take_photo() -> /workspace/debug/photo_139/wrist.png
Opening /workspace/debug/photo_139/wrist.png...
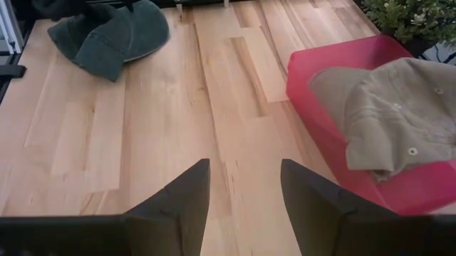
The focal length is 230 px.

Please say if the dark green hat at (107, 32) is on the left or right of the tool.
left

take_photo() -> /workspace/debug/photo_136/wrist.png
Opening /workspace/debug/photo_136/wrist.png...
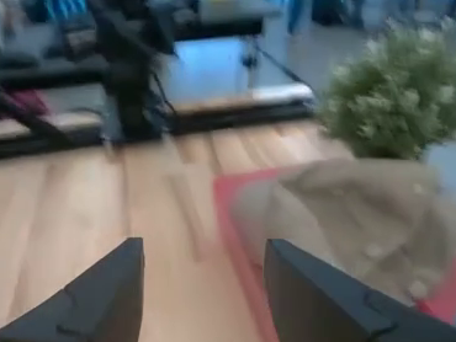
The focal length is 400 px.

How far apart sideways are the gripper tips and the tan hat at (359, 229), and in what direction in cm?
16.1 cm right

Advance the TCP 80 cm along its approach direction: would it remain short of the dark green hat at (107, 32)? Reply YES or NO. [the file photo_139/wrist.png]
NO

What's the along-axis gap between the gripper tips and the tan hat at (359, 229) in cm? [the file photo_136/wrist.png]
23.3 cm

